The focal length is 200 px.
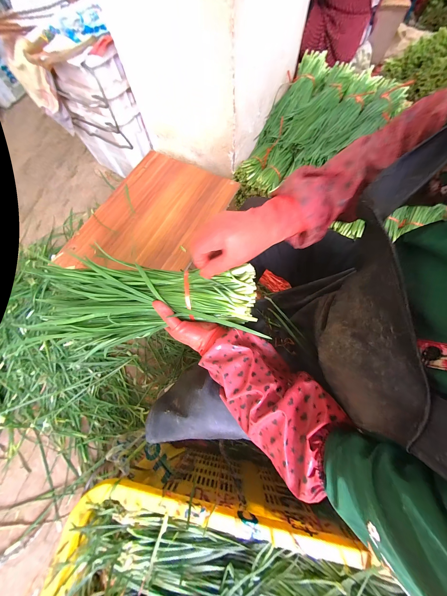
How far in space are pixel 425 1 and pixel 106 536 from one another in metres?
3.21

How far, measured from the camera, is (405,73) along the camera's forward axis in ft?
3.67

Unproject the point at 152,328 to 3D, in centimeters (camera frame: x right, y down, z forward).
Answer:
(-13.2, 5.7, 37.0)

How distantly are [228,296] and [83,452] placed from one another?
32.03 inches

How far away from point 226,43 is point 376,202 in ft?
1.88

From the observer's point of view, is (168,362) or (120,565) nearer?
(120,565)

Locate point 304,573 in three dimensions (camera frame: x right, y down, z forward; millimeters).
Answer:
(147, 497, 359)

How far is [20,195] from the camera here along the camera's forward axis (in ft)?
3.42

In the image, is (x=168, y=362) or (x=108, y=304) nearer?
(x=108, y=304)

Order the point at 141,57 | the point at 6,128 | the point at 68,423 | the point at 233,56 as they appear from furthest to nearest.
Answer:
the point at 6,128 → the point at 68,423 → the point at 141,57 → the point at 233,56

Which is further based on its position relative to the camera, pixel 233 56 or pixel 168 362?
pixel 168 362

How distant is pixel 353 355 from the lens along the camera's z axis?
0.769ft

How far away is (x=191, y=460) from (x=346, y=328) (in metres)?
0.58

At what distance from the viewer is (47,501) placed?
66.6cm

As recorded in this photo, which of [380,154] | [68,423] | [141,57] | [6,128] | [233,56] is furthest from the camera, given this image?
[6,128]

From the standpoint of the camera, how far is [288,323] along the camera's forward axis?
454mm

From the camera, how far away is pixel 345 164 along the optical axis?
0.788ft

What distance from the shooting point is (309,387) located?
10.79 inches

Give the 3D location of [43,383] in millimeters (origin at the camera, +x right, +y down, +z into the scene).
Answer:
(-646, 308, 715)

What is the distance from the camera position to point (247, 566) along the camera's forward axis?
1.235ft

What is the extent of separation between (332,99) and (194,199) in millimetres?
757

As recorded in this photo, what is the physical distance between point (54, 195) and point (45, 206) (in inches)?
3.30

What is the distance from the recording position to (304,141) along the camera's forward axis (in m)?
0.81
